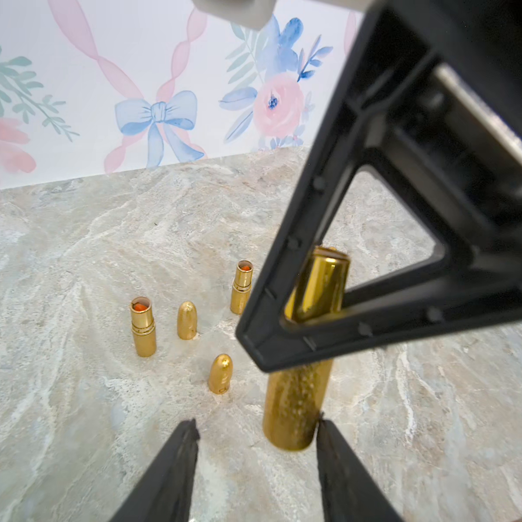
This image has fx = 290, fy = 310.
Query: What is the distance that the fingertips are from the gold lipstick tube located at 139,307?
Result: Close to 0.171 metres.
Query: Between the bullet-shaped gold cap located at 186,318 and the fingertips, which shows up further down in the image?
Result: In the image, the fingertips appear further down.
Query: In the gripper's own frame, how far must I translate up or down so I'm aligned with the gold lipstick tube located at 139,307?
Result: The up/down offset of the gold lipstick tube located at 139,307 from the tool axis, in gripper coordinates, is 0.048 metres down.
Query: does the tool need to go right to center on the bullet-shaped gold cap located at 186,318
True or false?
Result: false
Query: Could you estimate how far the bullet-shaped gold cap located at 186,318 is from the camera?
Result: 0.272 metres, roughly.
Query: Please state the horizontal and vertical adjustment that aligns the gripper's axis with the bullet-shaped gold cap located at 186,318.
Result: Go 0.066 metres to the left and 0.077 metres down.
